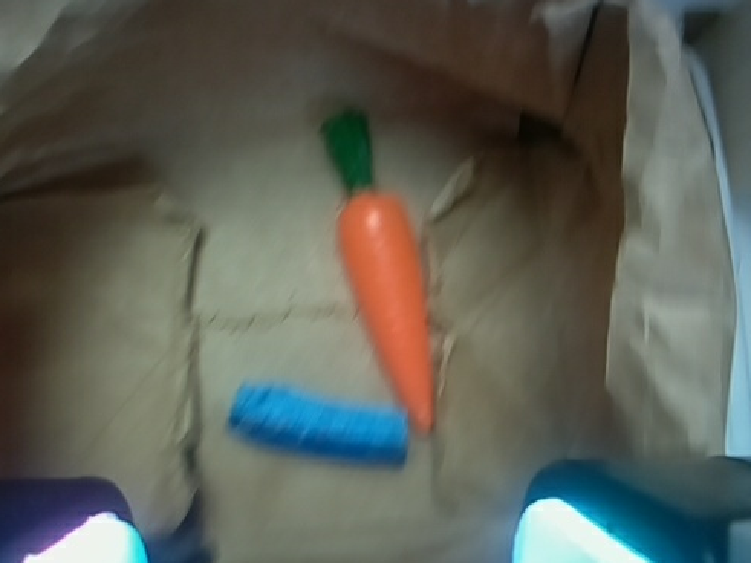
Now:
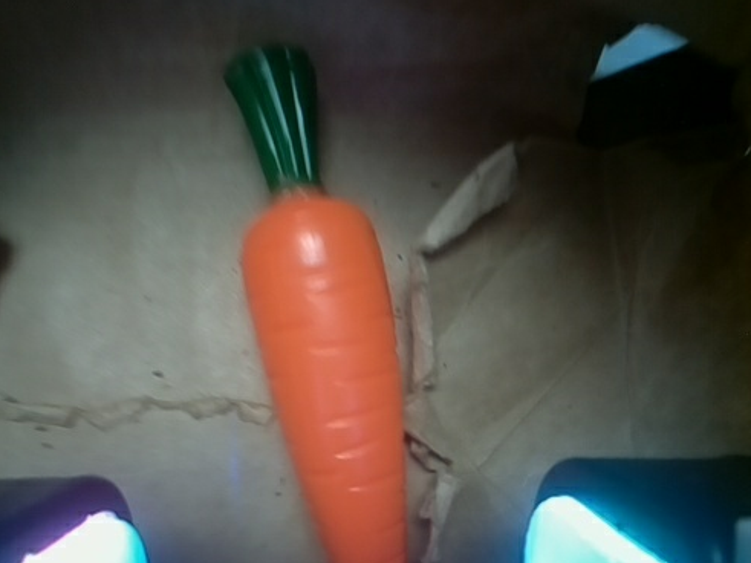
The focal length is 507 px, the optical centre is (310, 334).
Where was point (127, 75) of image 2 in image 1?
[256, 127]
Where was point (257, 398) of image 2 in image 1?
[346, 304]
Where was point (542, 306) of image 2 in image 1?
[498, 242]
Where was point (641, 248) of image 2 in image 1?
[553, 205]
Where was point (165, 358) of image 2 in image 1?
[295, 286]
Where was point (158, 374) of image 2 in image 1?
[293, 294]
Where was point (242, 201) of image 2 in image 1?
[328, 195]
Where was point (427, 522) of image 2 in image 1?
[439, 362]
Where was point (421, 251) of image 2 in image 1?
[427, 221]
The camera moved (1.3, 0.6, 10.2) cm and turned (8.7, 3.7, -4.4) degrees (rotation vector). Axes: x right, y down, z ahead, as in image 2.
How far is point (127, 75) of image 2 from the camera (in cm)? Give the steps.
Match in image 1: (256, 127)
Lens distortion: too large to triangulate
Depth ≈ 11.9 cm
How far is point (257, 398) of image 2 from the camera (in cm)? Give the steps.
Match in image 1: (346, 304)
Lens distortion: small
Without the rotation = (346, 304) rotated by (-8.7, -3.7, 4.4) degrees = (312, 383)
Shift in x = 312 − 257 = 55 px
Pixels from centre = 312 − 310 = 2 px
Depth = (focal length × move right − pixels from centre × move ahead) ÷ shift = (507 × 1.3 − 2 × 10.2) ÷ 55 = (659.1 − 20.4) ÷ 55 = 638.7 ÷ 55 = 11.6 cm
